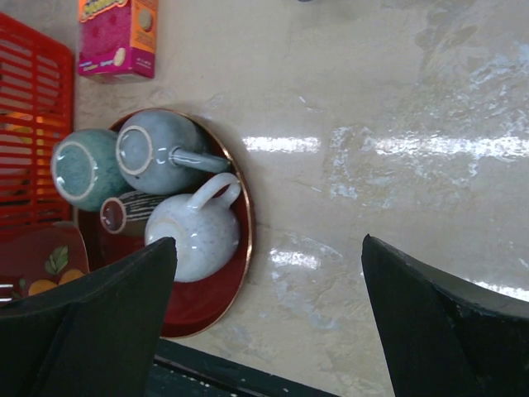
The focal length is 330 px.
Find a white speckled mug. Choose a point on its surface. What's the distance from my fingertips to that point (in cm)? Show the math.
Where the fingertips would meet: at (268, 242), depth: about 14.9 cm
White speckled mug: at (199, 219), depth: about 32.8 cm
Forward = object depth - fingertip depth = 32.8 - 14.9 = 17.9 cm
Right of the fingertips: about -7.1 cm
Down from the fingertips: about -0.2 cm
Total distance = sqrt(forward^2 + right^2 + down^2) = sqrt(17.9^2 + (-7.1)^2 + (-0.2)^2) = 19.3 cm
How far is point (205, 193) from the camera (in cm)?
33.0
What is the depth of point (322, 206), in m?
0.352
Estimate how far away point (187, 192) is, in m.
0.401
